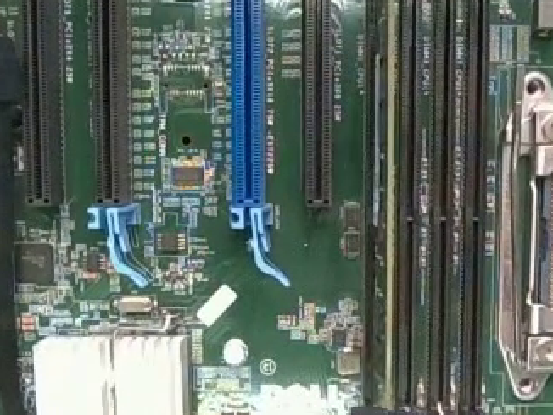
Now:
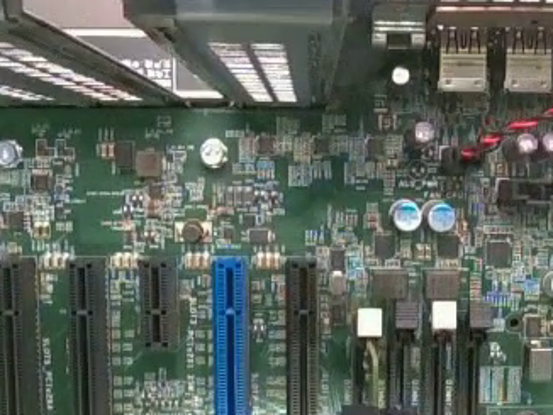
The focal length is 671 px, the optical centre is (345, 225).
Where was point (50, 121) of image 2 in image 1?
out of view
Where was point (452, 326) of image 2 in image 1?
out of view
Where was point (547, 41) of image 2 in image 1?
out of view
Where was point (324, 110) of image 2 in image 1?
out of view
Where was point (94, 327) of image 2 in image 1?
out of view
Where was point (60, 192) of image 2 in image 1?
out of view
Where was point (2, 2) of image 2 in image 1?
out of view
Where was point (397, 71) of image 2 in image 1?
out of view
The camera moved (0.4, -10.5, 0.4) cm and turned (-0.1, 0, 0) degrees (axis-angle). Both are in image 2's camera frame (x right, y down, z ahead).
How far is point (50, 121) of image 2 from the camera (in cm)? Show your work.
Match in image 1: out of view, so can't triangulate
Depth ≈ 19.0 cm
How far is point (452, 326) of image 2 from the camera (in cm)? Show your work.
Match in image 1: out of view, so can't triangulate
Depth ≈ 18.0 cm
